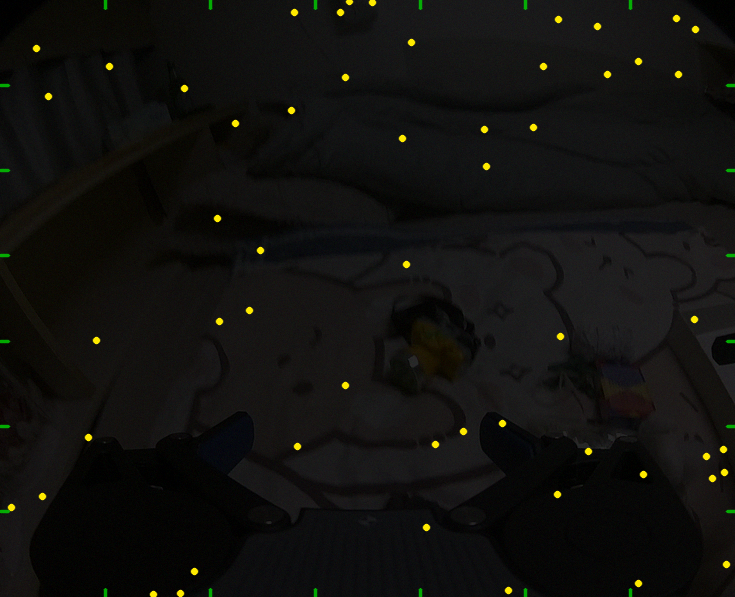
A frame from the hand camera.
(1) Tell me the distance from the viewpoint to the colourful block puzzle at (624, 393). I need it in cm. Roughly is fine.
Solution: 27
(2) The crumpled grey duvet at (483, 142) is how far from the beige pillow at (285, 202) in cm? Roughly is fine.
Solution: 45
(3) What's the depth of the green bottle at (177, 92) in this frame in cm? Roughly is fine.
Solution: 79
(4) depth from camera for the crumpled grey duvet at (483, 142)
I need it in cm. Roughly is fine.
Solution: 64
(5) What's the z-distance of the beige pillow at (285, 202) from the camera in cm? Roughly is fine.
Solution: 56
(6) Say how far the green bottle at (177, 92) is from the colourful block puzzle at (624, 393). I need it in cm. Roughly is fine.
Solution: 133
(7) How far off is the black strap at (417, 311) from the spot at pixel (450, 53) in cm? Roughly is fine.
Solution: 101
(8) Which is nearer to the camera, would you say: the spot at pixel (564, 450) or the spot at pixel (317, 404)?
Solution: spot at pixel (564, 450)
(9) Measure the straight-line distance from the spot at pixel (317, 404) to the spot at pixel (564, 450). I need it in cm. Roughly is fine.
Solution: 30
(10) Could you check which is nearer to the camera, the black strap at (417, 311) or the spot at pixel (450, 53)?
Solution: black strap at (417, 311)
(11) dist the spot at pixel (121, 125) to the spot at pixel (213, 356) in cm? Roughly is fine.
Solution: 70
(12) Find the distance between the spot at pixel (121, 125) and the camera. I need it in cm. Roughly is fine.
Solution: 56
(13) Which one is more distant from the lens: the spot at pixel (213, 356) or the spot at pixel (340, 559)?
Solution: spot at pixel (213, 356)
